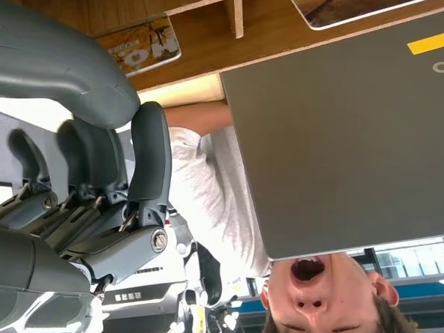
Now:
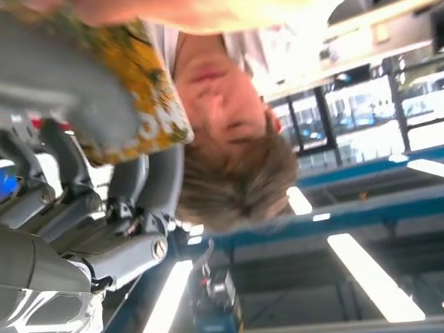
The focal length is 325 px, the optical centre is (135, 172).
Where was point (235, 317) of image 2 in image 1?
out of view
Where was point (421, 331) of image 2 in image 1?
out of view
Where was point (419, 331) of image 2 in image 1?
out of view
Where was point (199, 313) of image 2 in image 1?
out of view
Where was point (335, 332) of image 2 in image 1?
out of view
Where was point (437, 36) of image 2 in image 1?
out of view
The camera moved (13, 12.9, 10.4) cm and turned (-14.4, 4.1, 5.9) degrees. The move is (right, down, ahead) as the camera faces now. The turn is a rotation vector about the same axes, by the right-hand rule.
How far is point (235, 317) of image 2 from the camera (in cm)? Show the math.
Match in image 1: out of view, so can't triangulate
Depth ≈ 198.7 cm
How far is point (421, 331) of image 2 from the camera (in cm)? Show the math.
Match in image 1: out of view, so can't triangulate
Depth ≈ 170.4 cm
